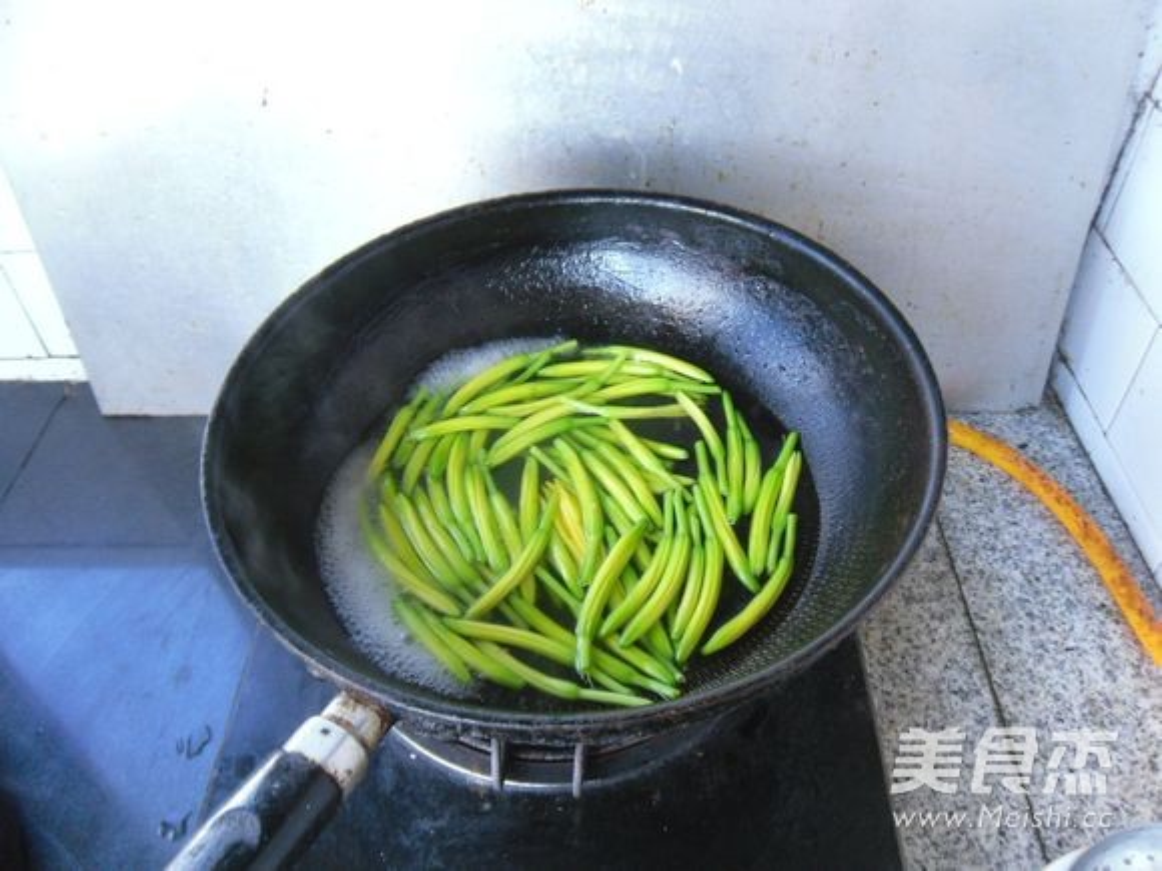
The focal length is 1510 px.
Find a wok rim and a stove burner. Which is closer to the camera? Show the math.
Wok rim: at (579, 717), depth ~ 60.0 cm
Stove burner: at (549, 759), depth ~ 74.3 cm
Comparison: 60.0 < 74.3
Closer: wok rim
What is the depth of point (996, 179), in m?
0.863
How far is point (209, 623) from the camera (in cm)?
87.4
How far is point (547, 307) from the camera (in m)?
0.868
